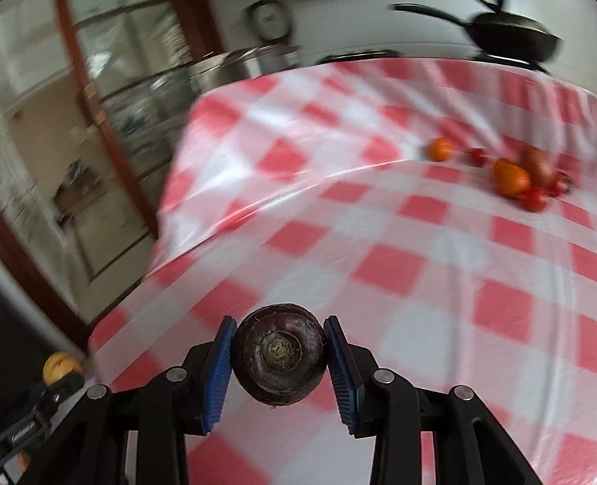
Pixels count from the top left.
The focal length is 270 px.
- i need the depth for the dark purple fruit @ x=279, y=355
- About 0.095 m
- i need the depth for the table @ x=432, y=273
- About 0.219 m
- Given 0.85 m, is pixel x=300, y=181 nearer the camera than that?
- Yes
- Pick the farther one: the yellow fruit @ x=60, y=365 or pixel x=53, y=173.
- Pixel x=53, y=173
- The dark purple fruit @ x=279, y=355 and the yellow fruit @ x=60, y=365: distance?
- About 0.224 m
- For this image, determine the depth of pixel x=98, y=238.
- About 2.296 m
